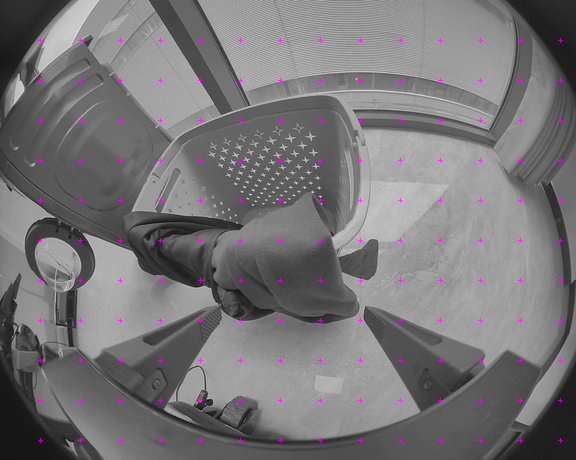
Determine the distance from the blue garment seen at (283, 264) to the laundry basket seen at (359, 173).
About 98 mm.
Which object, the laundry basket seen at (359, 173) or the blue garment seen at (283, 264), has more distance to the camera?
My answer is the laundry basket.
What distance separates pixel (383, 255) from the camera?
Close to 403 mm.
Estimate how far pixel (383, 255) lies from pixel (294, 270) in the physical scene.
About 410 mm, straight-line.
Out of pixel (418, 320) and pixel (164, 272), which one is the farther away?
The more distant is pixel (418, 320).
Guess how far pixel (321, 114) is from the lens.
Depth: 217 mm.
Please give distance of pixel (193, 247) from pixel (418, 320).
That's roughly 535 mm.
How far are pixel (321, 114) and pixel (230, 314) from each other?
It's about 314 mm.
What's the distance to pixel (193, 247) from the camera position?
About 170 mm from the camera.
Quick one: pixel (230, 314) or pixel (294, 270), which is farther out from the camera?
Pixel (230, 314), by depth.
